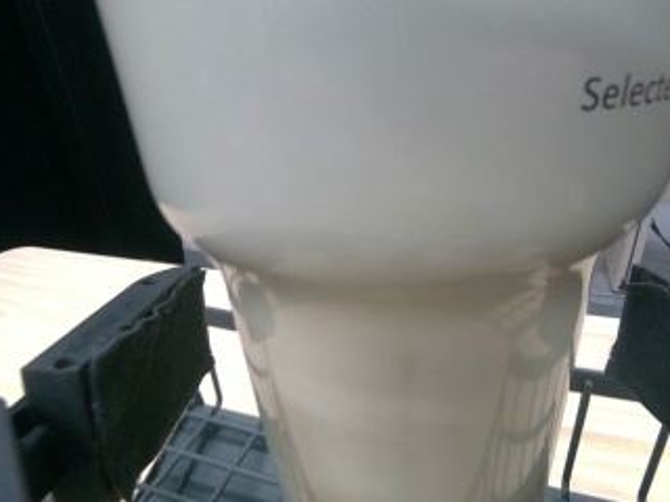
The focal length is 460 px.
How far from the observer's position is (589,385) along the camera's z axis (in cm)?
16.4

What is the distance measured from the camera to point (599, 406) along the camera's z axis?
280 millimetres

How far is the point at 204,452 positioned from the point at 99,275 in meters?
0.323

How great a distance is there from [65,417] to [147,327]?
0.055 ft

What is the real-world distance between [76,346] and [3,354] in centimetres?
39.8

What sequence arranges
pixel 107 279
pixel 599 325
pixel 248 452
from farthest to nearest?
pixel 107 279
pixel 599 325
pixel 248 452

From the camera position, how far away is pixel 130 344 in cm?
7.2

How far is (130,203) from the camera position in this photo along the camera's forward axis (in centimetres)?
152.2

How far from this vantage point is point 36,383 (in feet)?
0.209

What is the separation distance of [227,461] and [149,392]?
17.4cm

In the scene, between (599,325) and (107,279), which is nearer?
(599,325)

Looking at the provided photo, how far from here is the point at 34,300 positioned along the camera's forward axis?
457 mm

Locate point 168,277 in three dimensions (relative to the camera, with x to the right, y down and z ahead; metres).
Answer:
(-0.032, 0.005, 0.091)

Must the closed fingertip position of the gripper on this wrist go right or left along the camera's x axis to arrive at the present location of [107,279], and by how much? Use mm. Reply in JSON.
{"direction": "left", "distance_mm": 248}

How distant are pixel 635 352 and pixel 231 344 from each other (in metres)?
0.329

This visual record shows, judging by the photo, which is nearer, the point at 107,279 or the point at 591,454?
the point at 591,454

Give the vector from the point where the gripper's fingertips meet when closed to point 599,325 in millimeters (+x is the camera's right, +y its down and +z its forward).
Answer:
(196, 53, 238)

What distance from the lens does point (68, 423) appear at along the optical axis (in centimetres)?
6.5

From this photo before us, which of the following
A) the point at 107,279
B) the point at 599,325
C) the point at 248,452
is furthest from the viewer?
the point at 107,279

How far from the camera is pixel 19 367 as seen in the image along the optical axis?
1.214ft

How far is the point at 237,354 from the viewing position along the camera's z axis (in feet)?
1.188

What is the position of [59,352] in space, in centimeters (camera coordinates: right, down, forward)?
(-3.9, 1.4, 6.7)

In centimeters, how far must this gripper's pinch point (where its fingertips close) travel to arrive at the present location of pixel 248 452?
16.0

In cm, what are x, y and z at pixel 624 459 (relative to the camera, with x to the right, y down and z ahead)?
(16.5, 11.9, 24.6)
